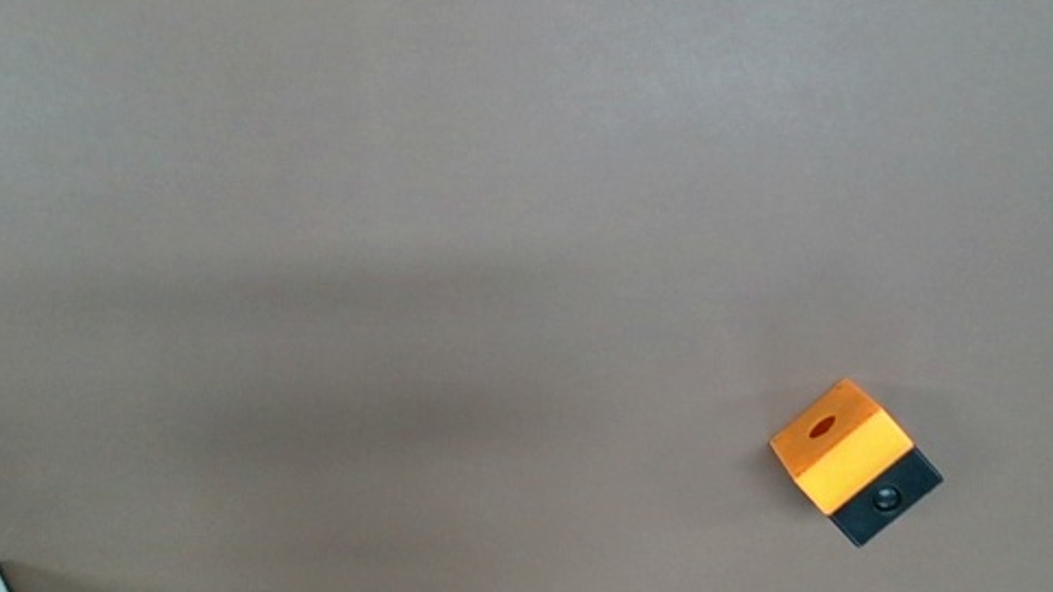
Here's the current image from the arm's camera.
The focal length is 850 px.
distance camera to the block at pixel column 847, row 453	20.8 in
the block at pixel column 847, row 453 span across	3.6 in
